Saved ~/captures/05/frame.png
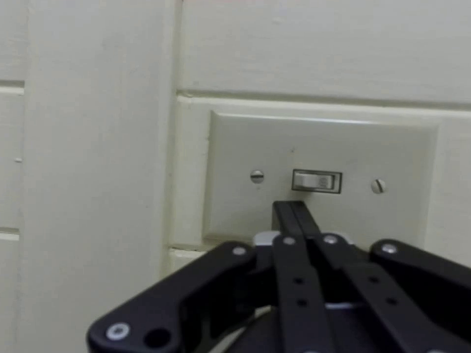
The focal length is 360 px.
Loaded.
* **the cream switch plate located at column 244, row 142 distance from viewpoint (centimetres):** 18.1
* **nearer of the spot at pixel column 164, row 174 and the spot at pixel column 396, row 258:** spot at pixel column 396, row 258
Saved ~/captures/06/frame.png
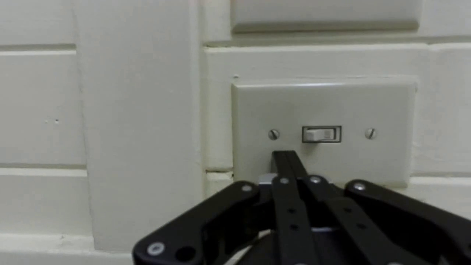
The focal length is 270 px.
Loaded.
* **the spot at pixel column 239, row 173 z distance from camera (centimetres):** 17.7
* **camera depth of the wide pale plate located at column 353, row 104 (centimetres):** 16.5
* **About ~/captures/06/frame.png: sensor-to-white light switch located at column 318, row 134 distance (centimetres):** 16.7
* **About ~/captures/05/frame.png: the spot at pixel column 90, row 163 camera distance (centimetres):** 17.7
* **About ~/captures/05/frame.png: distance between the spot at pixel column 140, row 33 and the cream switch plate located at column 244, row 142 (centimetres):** 7.3
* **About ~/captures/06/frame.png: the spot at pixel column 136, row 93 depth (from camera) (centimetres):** 16.3
